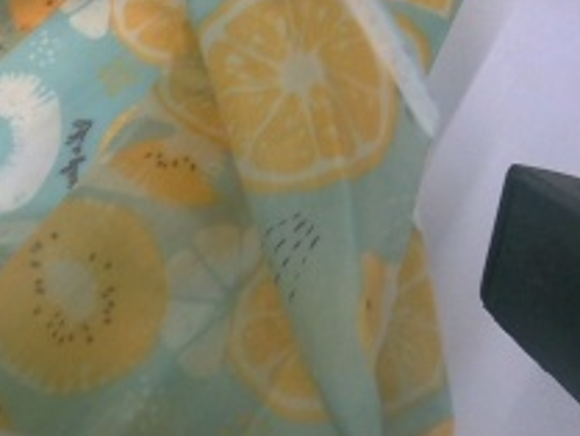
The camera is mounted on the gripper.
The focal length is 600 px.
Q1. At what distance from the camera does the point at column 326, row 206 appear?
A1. The point at column 326, row 206 sits 11.2 cm from the camera.

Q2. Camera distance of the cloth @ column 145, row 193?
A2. The picture puts the cloth @ column 145, row 193 at a depth of 14.9 cm.

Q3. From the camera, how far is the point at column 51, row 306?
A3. The point at column 51, row 306 sits 13.2 cm from the camera.

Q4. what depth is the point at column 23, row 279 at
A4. Seen from the camera, the point at column 23, row 279 lies at a depth of 13.1 cm.

